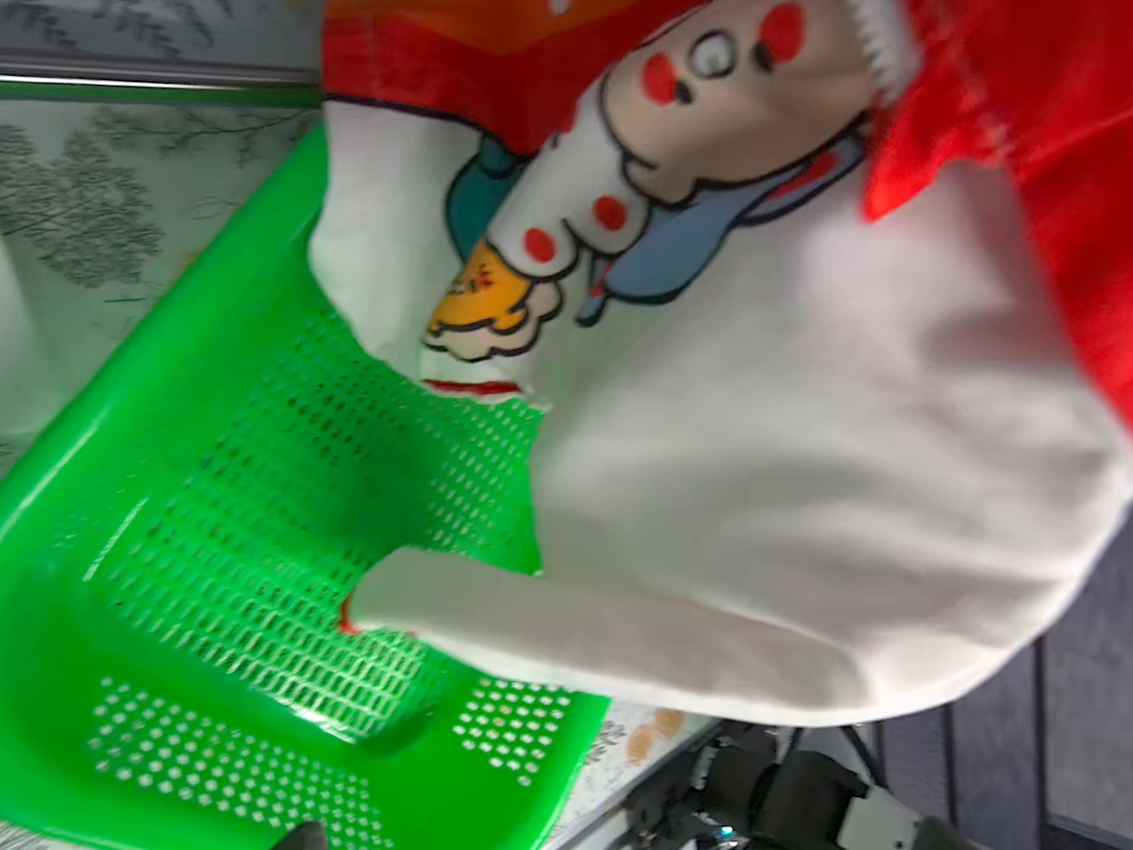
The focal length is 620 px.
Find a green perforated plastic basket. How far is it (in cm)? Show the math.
Location: (143, 690)
Edge pixels: (72, 403), (550, 825)
Span in the image = √((550 − 72)² + (825 − 403)²) = 638 px
True span ≈ 27.2 cm
Distance from the camera = focal length × true span / span in the image = 620 × 27.2 / 638 = 26.4 cm
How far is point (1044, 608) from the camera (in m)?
0.14
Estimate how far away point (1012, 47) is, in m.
0.10
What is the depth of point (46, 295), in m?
0.26
